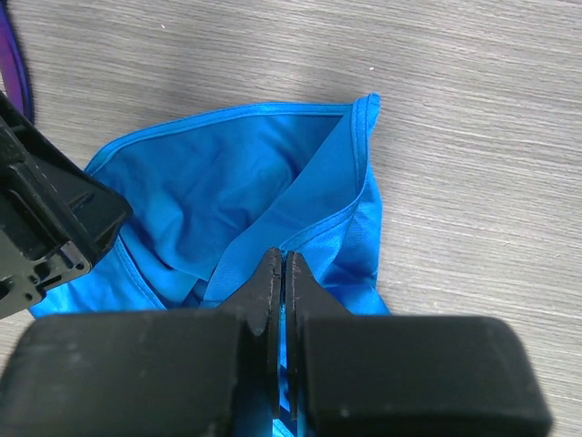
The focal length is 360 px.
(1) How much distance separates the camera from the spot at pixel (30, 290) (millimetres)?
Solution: Approx. 133 millimetres.
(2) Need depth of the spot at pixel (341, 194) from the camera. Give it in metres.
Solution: Approx. 0.234 metres.
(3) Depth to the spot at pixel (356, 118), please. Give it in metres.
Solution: Approx. 0.228 metres.
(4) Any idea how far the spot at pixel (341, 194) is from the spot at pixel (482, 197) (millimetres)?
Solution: Approx. 112 millimetres.
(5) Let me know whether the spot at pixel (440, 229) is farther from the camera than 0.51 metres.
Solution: No.
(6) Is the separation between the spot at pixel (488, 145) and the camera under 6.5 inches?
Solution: No.
